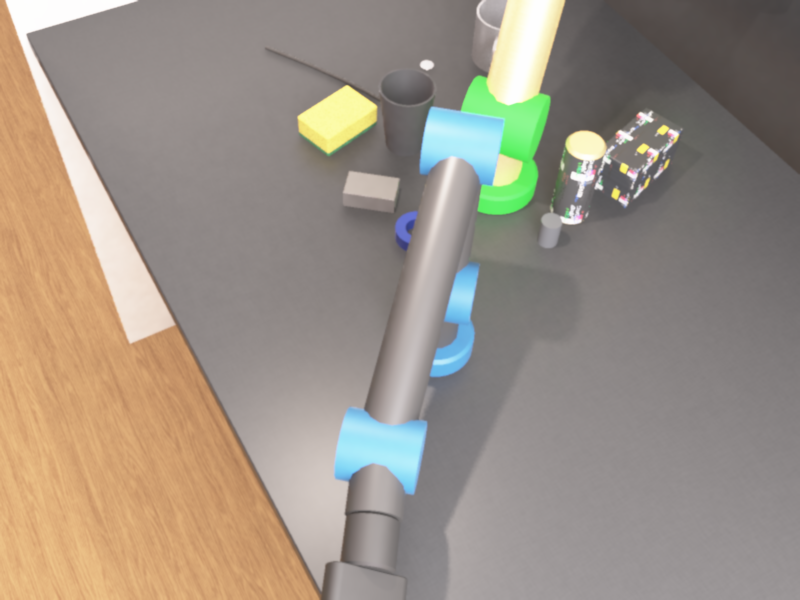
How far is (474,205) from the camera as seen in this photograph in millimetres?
1028

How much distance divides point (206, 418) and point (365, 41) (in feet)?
3.264

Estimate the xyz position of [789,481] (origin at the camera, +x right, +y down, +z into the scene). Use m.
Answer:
(0.454, 0.212, 1.080)

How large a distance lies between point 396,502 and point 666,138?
2.310 ft

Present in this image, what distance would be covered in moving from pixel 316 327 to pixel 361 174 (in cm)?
25.3

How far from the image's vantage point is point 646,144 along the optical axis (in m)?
1.305

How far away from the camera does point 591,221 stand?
1.313 m

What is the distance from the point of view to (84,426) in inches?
82.80

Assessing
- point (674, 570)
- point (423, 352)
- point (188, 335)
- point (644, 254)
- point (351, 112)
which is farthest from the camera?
point (351, 112)

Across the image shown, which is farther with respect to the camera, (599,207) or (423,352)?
(599,207)

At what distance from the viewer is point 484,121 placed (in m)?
0.995

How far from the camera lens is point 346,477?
3.042 feet

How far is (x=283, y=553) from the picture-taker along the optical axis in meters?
1.941

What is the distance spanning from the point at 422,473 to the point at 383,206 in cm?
40.7

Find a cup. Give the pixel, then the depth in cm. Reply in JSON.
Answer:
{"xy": [406, 118], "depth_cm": 130.5}

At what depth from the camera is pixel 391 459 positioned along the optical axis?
0.909 meters

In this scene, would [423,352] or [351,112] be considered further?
[351,112]

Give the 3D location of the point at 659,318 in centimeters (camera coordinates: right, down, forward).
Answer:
(34.0, 2.4, 121.5)
